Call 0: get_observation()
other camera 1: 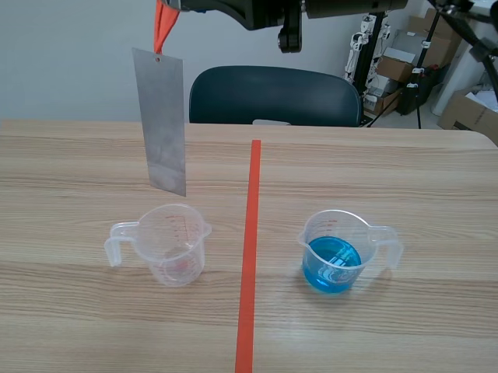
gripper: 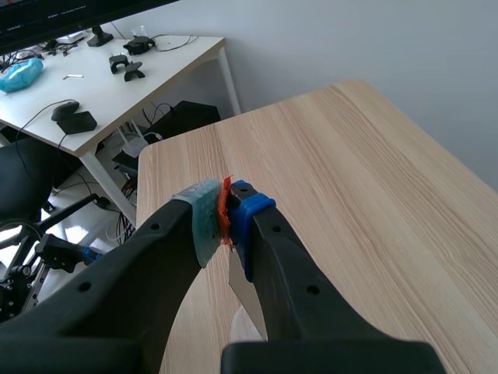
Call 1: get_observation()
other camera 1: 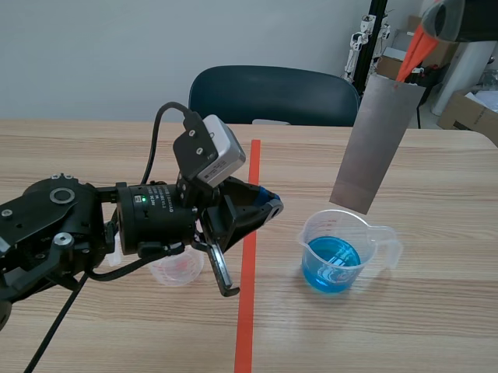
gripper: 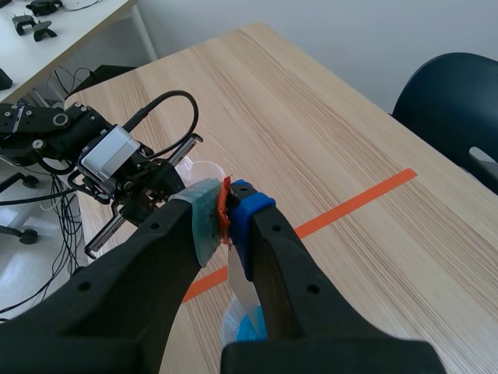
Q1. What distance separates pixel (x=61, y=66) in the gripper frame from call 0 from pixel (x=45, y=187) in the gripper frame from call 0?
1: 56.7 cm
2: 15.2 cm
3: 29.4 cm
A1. 1

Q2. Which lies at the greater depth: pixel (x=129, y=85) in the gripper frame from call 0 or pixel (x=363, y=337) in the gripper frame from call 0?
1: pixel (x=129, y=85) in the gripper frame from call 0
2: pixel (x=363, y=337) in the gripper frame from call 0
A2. 1

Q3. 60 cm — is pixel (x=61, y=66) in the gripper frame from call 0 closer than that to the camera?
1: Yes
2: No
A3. 2

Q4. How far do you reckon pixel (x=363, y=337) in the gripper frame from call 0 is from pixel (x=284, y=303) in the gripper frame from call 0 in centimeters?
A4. 1.7 cm

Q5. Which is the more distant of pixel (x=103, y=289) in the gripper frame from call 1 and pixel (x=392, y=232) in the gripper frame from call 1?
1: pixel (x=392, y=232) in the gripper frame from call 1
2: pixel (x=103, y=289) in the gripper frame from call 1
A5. 1

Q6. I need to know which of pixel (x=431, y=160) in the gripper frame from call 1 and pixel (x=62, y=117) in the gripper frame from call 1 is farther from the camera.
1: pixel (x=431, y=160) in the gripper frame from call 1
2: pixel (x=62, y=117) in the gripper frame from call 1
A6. 1

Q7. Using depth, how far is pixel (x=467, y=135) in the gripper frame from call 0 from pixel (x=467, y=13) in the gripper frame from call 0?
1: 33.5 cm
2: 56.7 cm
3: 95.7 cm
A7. 1

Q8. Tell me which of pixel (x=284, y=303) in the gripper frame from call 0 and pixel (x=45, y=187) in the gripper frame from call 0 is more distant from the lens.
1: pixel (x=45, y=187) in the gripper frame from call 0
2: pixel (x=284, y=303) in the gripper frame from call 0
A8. 1

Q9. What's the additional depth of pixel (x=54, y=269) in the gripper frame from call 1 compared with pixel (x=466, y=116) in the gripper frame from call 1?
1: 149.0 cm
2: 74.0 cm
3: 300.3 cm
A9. 2

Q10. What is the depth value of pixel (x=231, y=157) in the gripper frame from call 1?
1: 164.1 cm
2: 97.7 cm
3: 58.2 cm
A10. 3

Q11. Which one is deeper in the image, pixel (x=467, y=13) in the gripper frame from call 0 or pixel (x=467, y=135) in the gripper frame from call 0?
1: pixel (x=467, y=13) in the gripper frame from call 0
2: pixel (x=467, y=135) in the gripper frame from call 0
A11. 2

